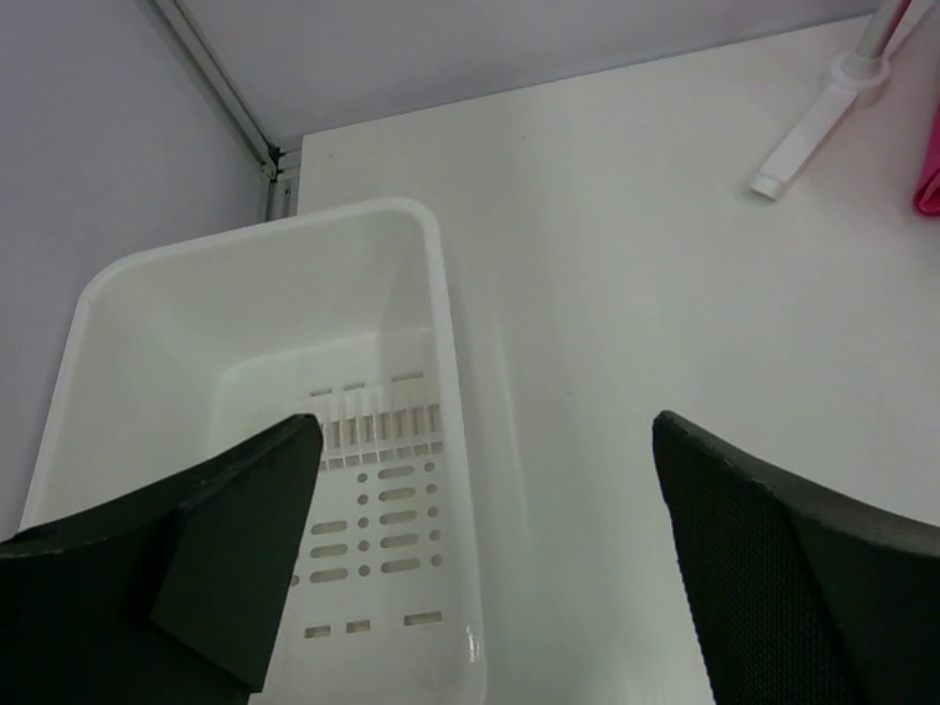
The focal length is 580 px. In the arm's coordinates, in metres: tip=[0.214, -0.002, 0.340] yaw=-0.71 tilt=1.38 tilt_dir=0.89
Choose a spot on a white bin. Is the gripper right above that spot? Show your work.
White bin: pixel (207, 338)
Going straight down, the gripper lands at: (562, 588)
Error right in the picture ≈ -0.294 m
Error up in the picture ≈ 0.202 m
Picture right, in the arm's axes = (cos(yaw), sin(yaw)) = (cos(-0.71), sin(-0.71)) = (0.758, -0.652)
Picture up, in the arm's axes = (-sin(yaw), cos(yaw)) = (0.652, 0.758)
Move = error right × picture right + error up × picture up = -0.294 × (0.758, -0.652) + 0.202 × (0.652, 0.758) = (-0.091, 0.345) m
Target = tip + move = (0.214, -0.002) + (-0.091, 0.345) = (0.123, 0.343) m
Distance to move = √((-0.091)² + 0.345²) = 0.357 m
Lined up (within 0.02 m)? 0.357 ≥ 0.02, so no
